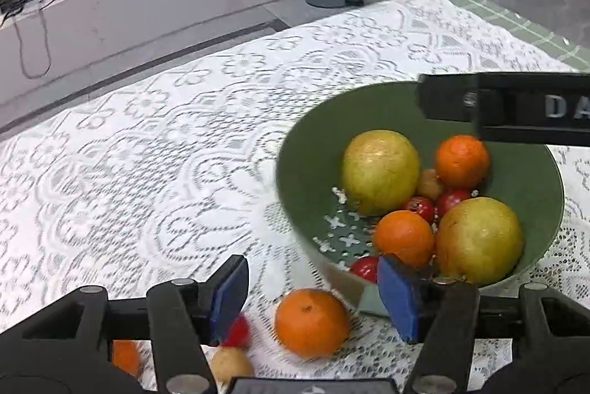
[INFO] the loose orange - width (inches): 2
[INFO] nearer the camera, the loose orange or the green bowl: loose orange
[INFO] range to the tan fruit (inches): 9
